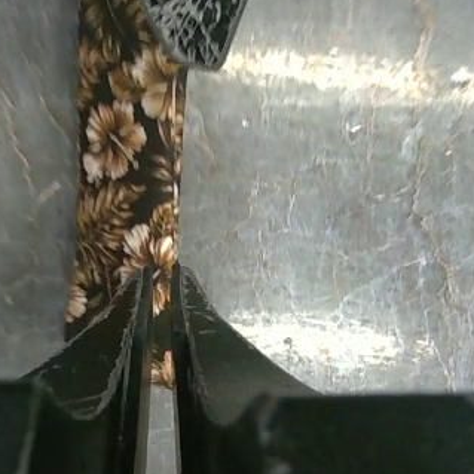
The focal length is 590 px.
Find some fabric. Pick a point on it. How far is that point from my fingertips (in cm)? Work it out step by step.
Where the fingertips would meet: at (160, 281), depth ≈ 14.9 cm
Fabric: at (131, 95), depth ≈ 18.4 cm
Ahead = object depth − fingertip depth = 18.4 − 14.9 = 3.5 cm
Right of the fingertips ≈ -1.0 cm
Down from the fingertips ≈ -5.4 cm
Straight-line distance = √(ahead² + right² + down²) = √(3.5² + (-1.0)² + (-5.4)²) = 6.5 cm
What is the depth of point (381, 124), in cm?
20.5
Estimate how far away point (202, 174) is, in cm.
20.5
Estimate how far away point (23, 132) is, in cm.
20.1
